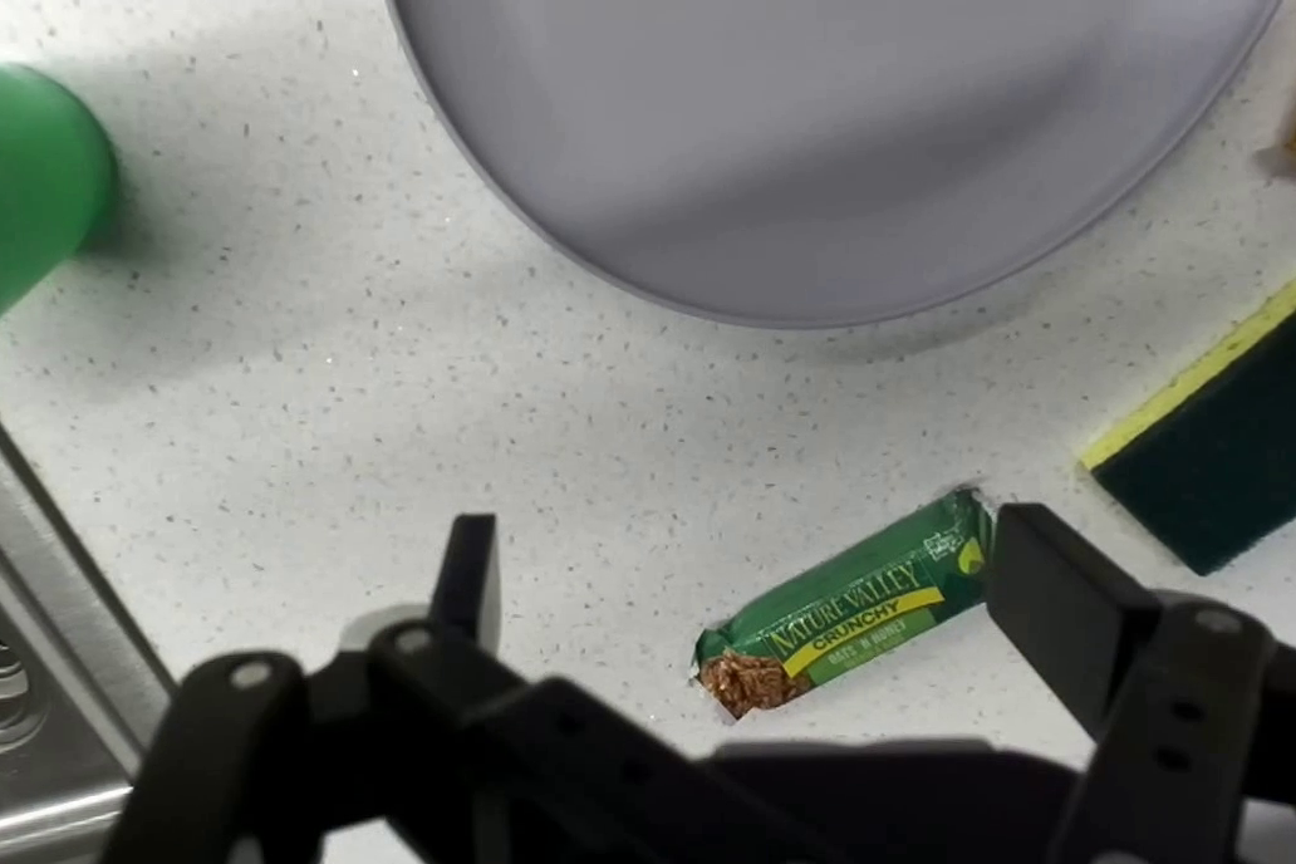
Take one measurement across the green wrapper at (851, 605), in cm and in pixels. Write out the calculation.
Physical span ≈ 4.2 cm
Edge pixels: (827, 560), (879, 656)
Apparent span = √((879 - 827)² + (656 - 560)²) = 109 px
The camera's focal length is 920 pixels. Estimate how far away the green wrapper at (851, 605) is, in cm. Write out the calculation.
Distance from the camera = focal length × physical span / apparent span = 920 × 4.2 / 109 = 35.4 cm
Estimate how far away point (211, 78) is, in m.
0.284
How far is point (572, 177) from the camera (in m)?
0.290
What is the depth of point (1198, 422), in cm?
32.6
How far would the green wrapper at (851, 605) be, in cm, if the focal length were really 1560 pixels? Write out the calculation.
Distance from the camera = focal length × physical span / apparent span = 1560 × 4.2 / 109 = 60.1 cm
